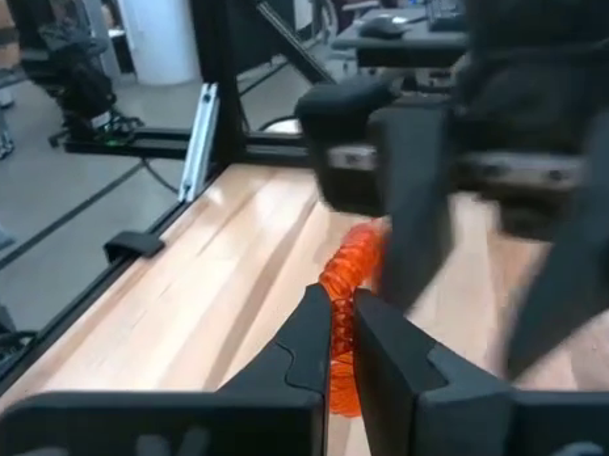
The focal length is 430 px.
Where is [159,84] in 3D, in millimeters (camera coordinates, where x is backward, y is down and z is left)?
(-3679, -1245, 1258)

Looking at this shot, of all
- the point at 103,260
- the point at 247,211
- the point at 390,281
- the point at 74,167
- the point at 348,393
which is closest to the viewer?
the point at 348,393

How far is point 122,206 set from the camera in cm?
202.0

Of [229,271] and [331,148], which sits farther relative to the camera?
[229,271]

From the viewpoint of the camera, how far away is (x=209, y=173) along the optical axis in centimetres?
53.6

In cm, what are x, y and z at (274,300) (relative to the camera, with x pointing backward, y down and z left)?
(-34.0, 5.8, 2.4)

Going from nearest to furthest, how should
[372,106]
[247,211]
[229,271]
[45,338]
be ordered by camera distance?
[372,106] < [45,338] < [229,271] < [247,211]

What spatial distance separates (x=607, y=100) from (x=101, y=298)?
35.8 cm

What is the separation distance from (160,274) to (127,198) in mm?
1870

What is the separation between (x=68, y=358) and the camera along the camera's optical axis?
300mm

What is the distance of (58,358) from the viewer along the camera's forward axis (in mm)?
300

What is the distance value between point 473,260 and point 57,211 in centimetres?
209.8

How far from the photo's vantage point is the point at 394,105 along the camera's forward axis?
0.547 feet

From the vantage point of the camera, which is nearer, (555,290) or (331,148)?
(555,290)

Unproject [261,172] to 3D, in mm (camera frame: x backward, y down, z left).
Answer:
(-546, -71, 55)

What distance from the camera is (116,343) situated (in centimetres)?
30.8

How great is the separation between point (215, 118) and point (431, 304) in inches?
13.34

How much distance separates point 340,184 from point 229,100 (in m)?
0.368

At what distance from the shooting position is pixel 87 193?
2145mm

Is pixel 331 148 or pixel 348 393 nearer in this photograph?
pixel 348 393

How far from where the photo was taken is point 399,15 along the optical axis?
1.122 metres

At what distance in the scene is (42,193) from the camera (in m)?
2.175
